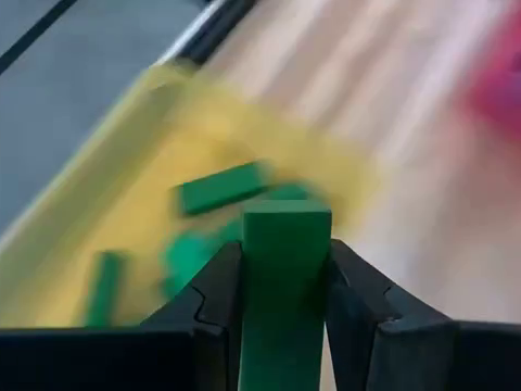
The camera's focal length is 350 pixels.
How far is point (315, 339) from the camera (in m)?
0.095
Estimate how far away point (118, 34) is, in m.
1.336
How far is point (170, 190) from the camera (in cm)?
30.4
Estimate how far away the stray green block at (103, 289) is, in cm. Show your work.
Real size: about 2.0 cm
Edges: (92, 287), (118, 293)
Size in pixels = sqrt((118 - 92)^2 + (293 - 287)^2) = 27 px
Distance from the camera = focal length * real size / size in pixels = 350 * 2.0 / 27 = 25.9 cm
